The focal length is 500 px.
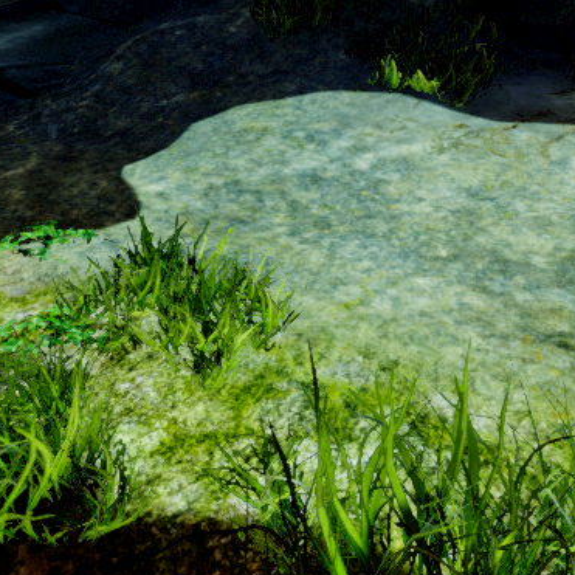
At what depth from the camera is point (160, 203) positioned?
3779 mm

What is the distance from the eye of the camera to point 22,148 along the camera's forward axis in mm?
4848

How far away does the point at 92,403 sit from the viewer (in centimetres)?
185

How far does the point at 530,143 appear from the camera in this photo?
14.1ft

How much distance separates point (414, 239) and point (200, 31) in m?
4.75

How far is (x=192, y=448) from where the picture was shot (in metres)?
1.67

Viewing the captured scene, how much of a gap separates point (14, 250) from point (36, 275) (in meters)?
0.42

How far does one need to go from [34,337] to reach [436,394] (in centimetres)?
180

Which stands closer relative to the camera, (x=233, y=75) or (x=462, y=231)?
(x=462, y=231)

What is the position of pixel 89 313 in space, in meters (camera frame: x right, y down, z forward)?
(-0.94, 0.12, 2.23)

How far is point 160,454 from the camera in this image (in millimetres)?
1625

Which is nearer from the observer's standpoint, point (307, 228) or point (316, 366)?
point (316, 366)

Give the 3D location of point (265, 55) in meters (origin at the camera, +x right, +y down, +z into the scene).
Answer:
(-0.28, -2.80, 5.85)

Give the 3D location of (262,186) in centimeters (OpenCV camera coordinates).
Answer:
(-22, -83, 405)

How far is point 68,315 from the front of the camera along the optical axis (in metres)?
2.21

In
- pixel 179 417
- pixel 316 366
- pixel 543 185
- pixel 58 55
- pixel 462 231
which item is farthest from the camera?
pixel 58 55

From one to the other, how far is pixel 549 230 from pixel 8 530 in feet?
10.6

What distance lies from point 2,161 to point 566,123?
16.9 feet

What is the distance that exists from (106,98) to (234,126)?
198cm

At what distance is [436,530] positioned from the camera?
3.42 ft

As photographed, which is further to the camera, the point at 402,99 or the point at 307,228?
the point at 402,99

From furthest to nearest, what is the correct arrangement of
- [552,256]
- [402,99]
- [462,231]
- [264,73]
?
[264,73], [402,99], [462,231], [552,256]

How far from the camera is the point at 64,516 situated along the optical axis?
1.30m
